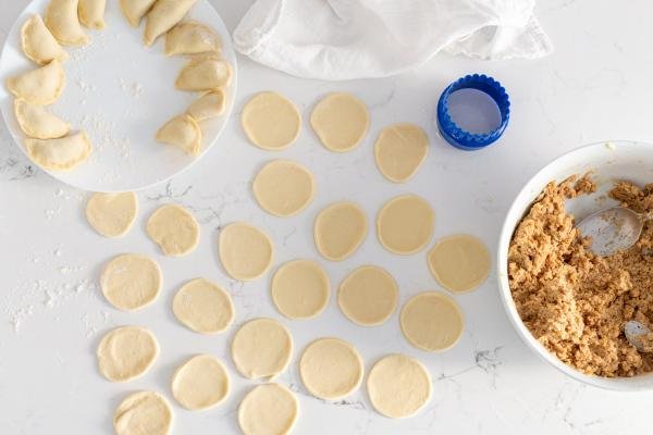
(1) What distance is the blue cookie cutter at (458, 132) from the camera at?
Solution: Roughly 1.31 m.
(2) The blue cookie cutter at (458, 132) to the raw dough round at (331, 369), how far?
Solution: They're about 0.28 m apart.
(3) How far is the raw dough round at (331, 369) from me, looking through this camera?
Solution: Somewhere near 1.30 m.
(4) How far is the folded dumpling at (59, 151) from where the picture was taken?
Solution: Roughly 1.29 m.
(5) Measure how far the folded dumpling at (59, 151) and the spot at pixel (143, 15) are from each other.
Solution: About 0.17 m.
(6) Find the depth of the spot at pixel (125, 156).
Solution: Roughly 1.32 m.
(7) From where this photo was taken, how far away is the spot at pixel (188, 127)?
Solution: The spot at pixel (188, 127) sits about 1.30 m away.
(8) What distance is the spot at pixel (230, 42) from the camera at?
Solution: 1.32 m, roughly.
